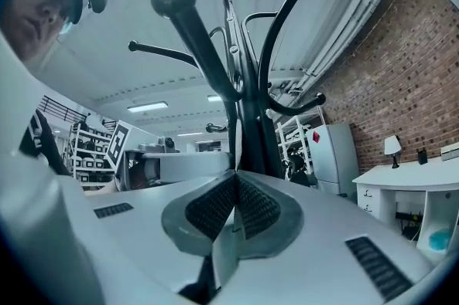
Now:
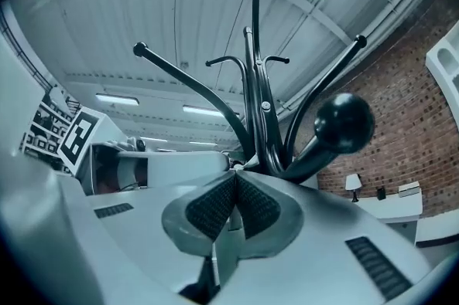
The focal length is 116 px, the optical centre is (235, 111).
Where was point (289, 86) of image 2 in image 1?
[308, 51]
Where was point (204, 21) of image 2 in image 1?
[201, 10]
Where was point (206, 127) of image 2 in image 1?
hidden
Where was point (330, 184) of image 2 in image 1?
[369, 150]
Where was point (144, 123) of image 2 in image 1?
[178, 121]
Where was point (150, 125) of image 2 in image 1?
[184, 122]
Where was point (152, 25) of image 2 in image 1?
[155, 31]
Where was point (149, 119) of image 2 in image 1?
[181, 117]
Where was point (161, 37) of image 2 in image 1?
[167, 39]
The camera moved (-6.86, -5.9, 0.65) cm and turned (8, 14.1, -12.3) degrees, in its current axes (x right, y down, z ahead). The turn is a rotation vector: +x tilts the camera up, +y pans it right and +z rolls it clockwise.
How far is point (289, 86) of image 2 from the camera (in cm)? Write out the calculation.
Same point in image 1: (308, 51)
Lens distortion: too large to triangulate
Estimated depth ~ 227.7 cm
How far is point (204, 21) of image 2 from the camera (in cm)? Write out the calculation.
Same point in image 1: (201, 10)
Lens distortion: too large to triangulate
Estimated depth ~ 117.3 cm
